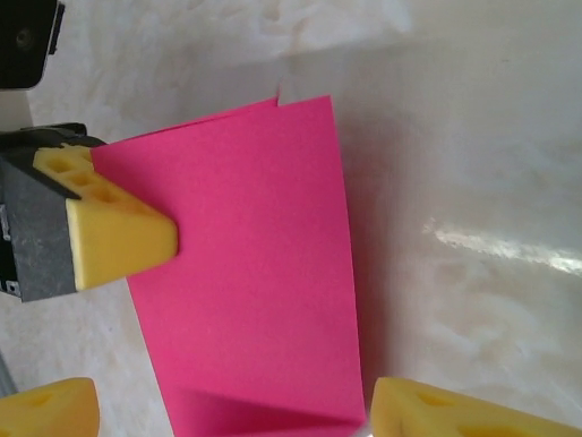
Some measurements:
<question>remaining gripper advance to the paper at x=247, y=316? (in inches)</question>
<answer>Along the gripper's pointing direction, the paper at x=247, y=316 lies ahead of the fingertips by 2.1 inches.</answer>
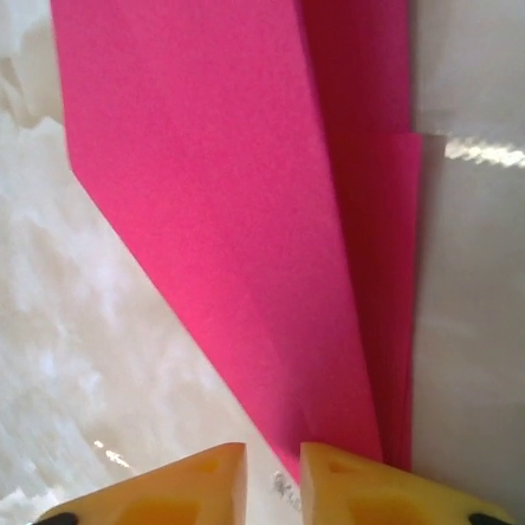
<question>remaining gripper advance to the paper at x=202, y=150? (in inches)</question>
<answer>Along the gripper's pointing direction, the paper at x=202, y=150 lies ahead of the fingertips by 1.1 inches.</answer>
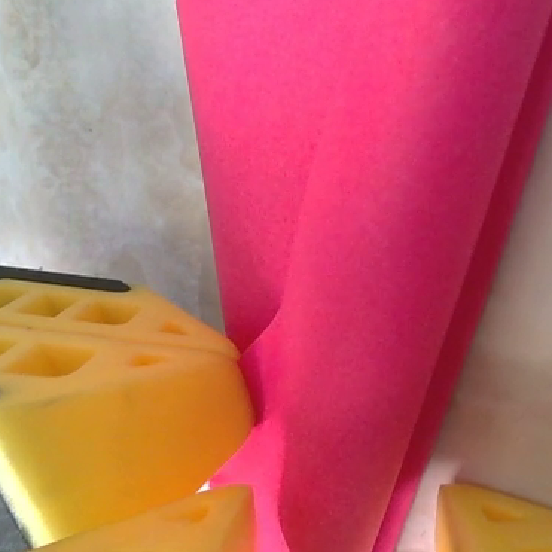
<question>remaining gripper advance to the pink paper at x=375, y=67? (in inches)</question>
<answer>Along the gripper's pointing direction, the pink paper at x=375, y=67 lies ahead of the fingertips by 0.4 inches.</answer>
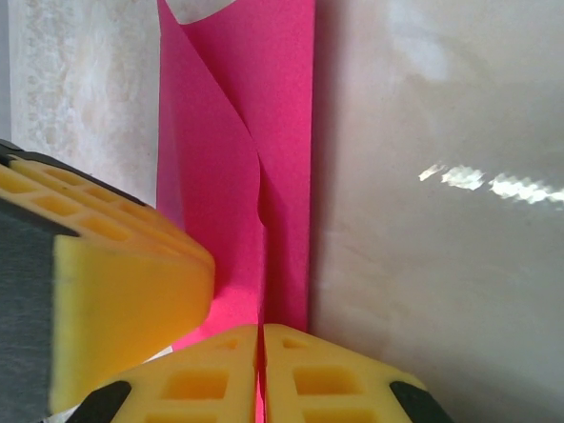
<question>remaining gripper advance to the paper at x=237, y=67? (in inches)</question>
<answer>Along the gripper's pointing direction, the paper at x=237, y=67 lies ahead of the fingertips by 1.4 inches.</answer>
